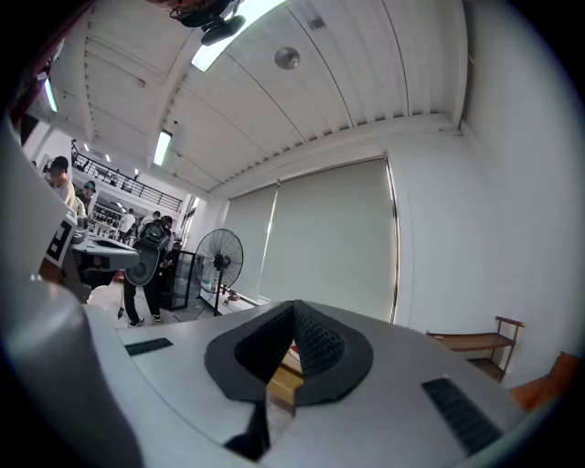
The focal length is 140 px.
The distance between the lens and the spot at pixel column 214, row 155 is 2.31 m.
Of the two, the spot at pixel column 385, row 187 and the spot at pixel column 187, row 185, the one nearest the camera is the spot at pixel column 385, row 187.
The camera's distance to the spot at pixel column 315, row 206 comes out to 1.88 m.
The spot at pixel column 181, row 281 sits 2.02 m from the camera.
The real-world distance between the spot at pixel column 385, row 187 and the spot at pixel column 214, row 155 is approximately 2.98 m.
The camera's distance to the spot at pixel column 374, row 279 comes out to 1.25 m.
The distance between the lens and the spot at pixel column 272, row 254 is 2.08 m.
